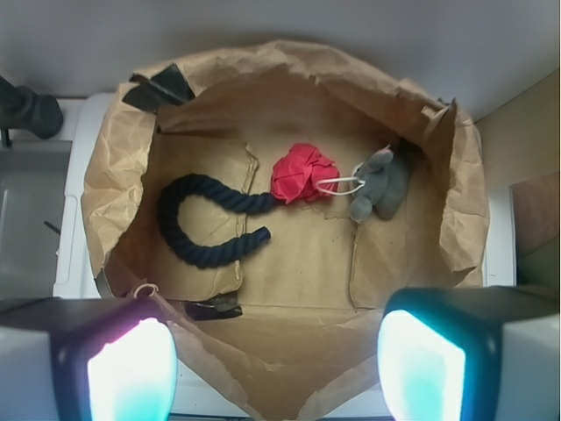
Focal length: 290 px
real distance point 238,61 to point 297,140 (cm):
11.1
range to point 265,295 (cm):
26.2
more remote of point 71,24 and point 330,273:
point 330,273
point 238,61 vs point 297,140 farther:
point 297,140
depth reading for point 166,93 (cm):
16.9
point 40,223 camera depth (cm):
33.3
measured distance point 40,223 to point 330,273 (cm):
34.2
